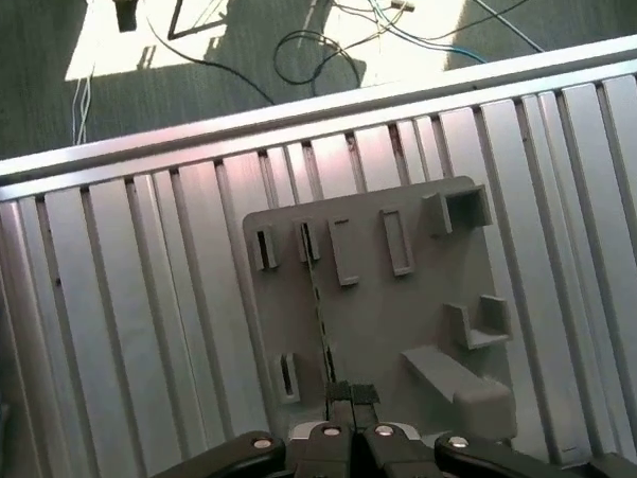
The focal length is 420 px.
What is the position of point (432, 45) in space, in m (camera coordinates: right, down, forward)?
(0.341, -0.577, 1.240)

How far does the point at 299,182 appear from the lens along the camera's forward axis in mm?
373

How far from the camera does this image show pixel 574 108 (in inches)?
15.03

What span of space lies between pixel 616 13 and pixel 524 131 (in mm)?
1283

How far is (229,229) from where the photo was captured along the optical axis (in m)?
0.372

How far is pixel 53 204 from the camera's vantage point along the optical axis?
36.7cm

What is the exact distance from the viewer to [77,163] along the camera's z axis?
1.207 ft

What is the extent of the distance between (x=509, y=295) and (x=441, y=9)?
45.80 inches

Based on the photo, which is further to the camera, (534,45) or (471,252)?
(534,45)

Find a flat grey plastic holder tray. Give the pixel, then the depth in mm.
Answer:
(409, 319), 363 mm

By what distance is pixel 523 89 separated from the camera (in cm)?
38.1

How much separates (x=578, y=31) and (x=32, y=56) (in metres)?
1.629

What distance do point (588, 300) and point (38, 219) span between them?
0.496 m

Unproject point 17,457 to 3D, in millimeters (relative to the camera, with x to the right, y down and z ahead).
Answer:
(-257, 187, 357)

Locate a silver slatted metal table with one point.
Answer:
[144, 297]

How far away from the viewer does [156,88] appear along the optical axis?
121.2 centimetres

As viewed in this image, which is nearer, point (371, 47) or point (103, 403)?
point (103, 403)

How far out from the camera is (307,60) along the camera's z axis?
1.227m

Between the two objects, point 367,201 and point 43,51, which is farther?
point 43,51
